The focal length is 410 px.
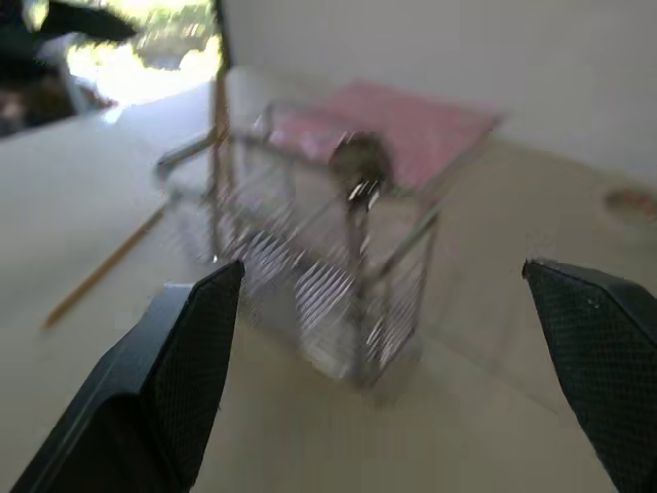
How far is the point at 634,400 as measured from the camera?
0.065m

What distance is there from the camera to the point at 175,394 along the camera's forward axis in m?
0.065

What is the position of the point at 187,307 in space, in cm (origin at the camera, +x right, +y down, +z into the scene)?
(-2.4, 1.1, 7.2)

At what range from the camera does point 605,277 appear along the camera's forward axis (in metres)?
0.078

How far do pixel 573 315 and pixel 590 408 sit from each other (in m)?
0.017

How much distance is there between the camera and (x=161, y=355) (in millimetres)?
62

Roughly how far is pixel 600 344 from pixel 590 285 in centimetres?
1.1

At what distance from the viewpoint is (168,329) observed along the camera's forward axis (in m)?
0.067

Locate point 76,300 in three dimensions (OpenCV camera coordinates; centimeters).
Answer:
(-27.2, 6.0, 44.2)

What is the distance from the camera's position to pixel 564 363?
0.085 metres

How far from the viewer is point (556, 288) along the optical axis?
8.8cm

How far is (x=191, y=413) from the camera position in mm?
70

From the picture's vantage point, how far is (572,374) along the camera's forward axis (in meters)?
0.082

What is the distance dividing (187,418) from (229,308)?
2.8cm

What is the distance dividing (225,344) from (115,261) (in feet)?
1.523

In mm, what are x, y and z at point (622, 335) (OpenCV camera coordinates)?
(50, 15, 67)

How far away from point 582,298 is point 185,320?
0.245ft
